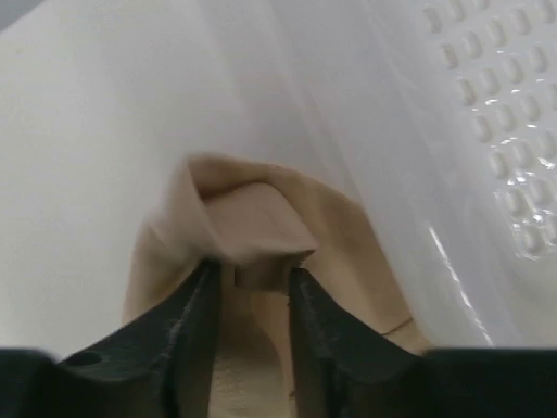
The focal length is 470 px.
Who is nearer to the camera, the surface at (x=115, y=219) or the surface at (x=554, y=93)?
The surface at (x=554, y=93)
Less than 20 inches from the camera: is that where the surface at (x=547, y=337) is?
Yes
What is the depth value of the surface at (x=199, y=90)?
8.6 inches
